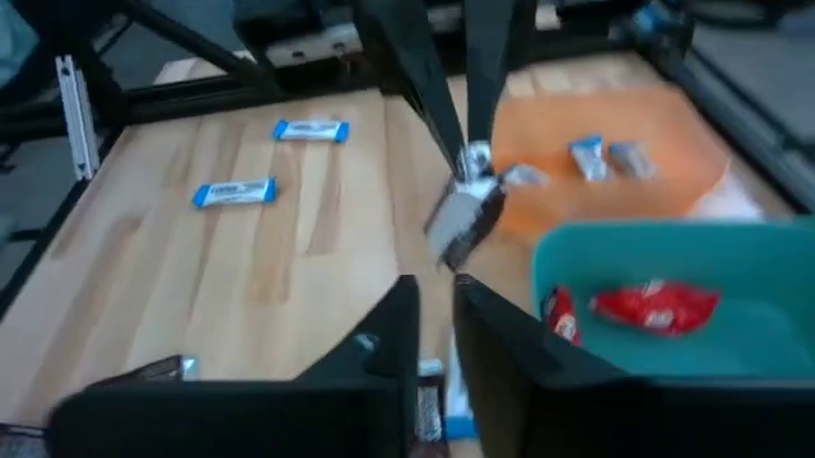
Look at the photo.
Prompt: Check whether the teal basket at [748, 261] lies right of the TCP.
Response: yes

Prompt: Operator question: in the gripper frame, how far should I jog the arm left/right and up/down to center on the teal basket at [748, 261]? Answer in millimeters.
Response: right: 225 millimeters, down: 66 millimeters

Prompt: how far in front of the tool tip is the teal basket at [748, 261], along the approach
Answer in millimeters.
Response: ~163 millimeters

